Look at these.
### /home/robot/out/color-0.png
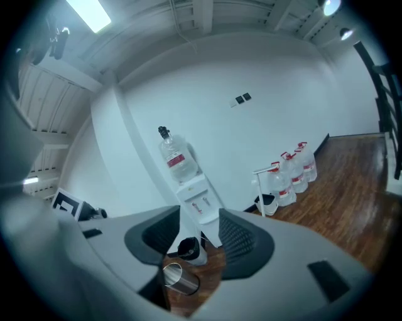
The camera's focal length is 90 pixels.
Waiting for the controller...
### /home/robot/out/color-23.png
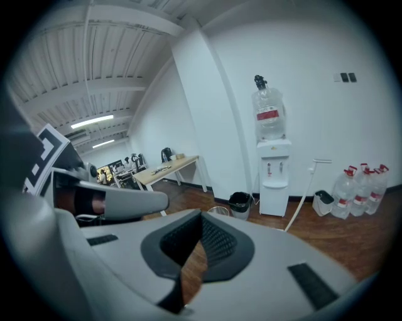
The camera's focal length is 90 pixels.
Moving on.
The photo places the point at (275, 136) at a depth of seventy centimetres.
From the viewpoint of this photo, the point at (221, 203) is one hundred thirty-four centimetres away.
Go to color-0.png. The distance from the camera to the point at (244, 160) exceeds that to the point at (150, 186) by nineteen centimetres.
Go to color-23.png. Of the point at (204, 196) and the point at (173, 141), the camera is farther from the point at (173, 141).
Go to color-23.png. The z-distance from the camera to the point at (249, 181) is one hundred ten centimetres.
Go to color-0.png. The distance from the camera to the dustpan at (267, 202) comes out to ninety-two centimetres.
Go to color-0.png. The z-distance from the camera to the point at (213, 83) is one hundred two centimetres.
